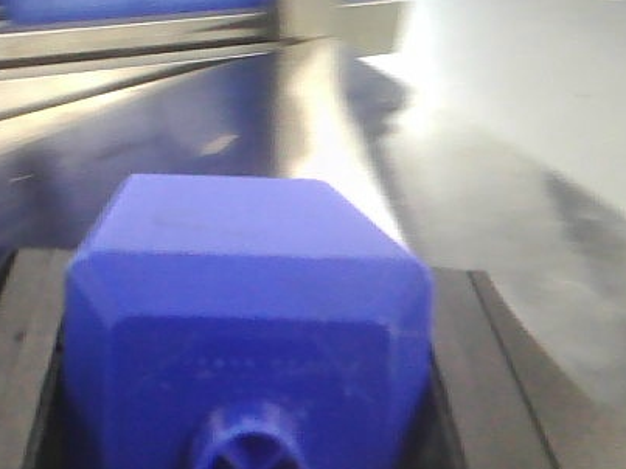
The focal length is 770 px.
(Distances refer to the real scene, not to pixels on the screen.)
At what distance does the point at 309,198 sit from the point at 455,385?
45 mm

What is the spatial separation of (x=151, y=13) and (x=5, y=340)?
69.7 centimetres

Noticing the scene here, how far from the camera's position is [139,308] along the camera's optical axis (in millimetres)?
83

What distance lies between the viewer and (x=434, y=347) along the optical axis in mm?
98

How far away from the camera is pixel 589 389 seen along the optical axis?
0.409 metres

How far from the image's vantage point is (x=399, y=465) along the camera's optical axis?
3.70 inches

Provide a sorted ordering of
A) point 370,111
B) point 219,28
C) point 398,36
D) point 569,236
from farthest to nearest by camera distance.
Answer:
point 398,36 > point 219,28 > point 370,111 > point 569,236

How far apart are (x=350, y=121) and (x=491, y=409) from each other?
0.567 meters

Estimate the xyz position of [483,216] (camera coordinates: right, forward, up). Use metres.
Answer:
(0.112, 0.527, 0.013)

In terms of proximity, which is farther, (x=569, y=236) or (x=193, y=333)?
(x=569, y=236)

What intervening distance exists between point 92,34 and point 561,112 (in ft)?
5.498

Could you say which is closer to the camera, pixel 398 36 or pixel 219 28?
pixel 219 28

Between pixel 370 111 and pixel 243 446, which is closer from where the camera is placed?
pixel 243 446

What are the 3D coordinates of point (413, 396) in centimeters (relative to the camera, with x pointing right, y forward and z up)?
(1.1, 9.3, -1.8)

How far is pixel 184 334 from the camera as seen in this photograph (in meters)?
0.083

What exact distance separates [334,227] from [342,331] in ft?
0.080

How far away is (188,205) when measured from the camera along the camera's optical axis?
0.115 m

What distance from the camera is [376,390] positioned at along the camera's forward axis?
88mm

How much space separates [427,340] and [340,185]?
0.471 m

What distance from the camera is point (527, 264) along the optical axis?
1.602 feet

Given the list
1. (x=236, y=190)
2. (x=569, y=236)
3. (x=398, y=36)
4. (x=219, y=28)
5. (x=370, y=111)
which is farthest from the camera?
(x=398, y=36)

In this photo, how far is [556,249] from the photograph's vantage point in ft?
1.638

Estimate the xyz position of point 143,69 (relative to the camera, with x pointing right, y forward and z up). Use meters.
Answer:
(-0.162, 0.710, 0.158)
